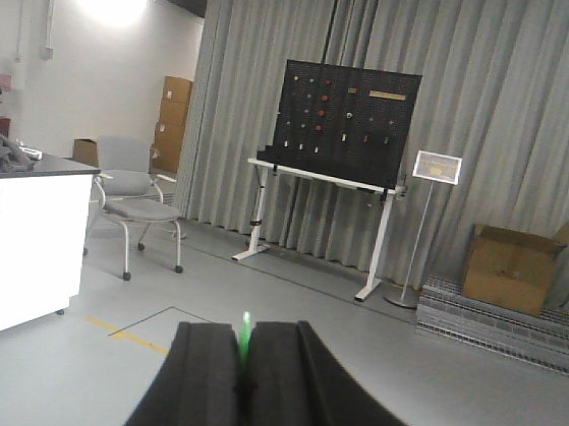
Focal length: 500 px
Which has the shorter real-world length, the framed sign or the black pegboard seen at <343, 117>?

the framed sign

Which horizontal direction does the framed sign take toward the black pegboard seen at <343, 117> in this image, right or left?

left

